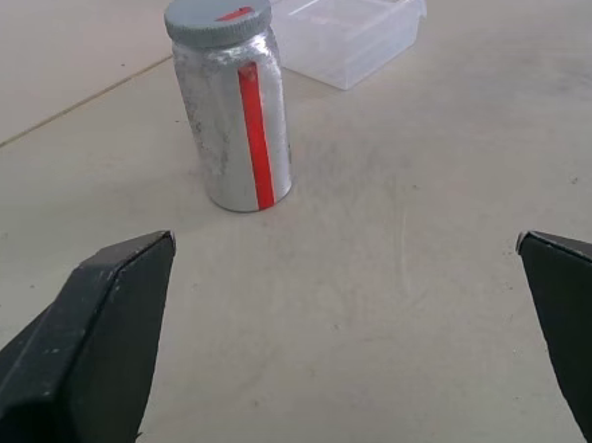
How far do you reckon the jar @ column 234, row 118 is from the spot at column 71, row 146, in cm? Just the number.
16.5
How far do you reckon the spot at column 77, row 285 is from the spot at column 571, row 172, in cm? Just the number.
29.3
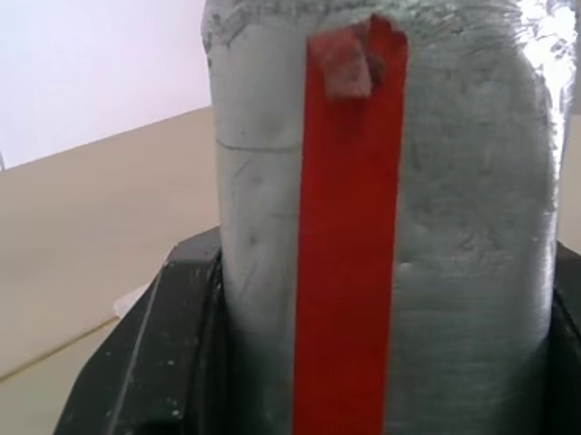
How far do you reckon the spot at column 425, row 271 is from the spot at column 541, row 33, in cm? Just the number.
2.6
How far do you reckon the spot at column 204, row 313 is from the jar @ column 387, row 254, in cm? Just the number.
2.2
